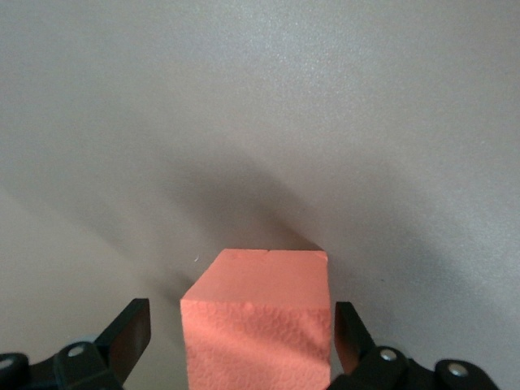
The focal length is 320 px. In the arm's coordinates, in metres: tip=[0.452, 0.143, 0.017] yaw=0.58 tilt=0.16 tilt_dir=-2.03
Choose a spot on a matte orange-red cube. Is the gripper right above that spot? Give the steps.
Matte orange-red cube: pixel (258, 321)
Going straight down, the gripper lands at: (242, 317)
Gap right in the image ≈ 0.015 m
Gap up in the image ≈ 0.020 m
Image right, in the arm's axes = (cos(yaw), sin(yaw)) = (cos(0.58), sin(0.58)) = (0.836, 0.548)
Image up, in the arm's axes = (-sin(yaw), cos(yaw)) = (-0.548, 0.836)
Move = gap right × image right + gap up × image up = 0.015 × (0.836, 0.548) + 0.020 × (-0.548, 0.836) = (0.002, 0.025) m
New position = tip + move = (0.452, 0.143) + (0.002, 0.025) = (0.454, 0.168) m
Distance to move = √(0.002² + 0.025²) = 0.025 m
Lined up (within 0.02 m)? 0.025 ≥ 0.02, so no
